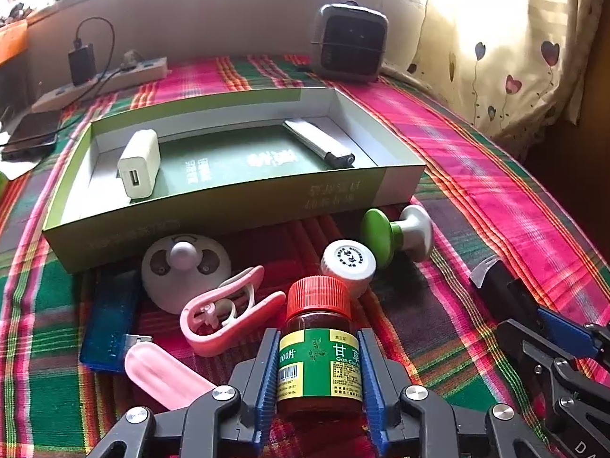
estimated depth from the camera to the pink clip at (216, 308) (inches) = 4.6
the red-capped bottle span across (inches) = 1.1
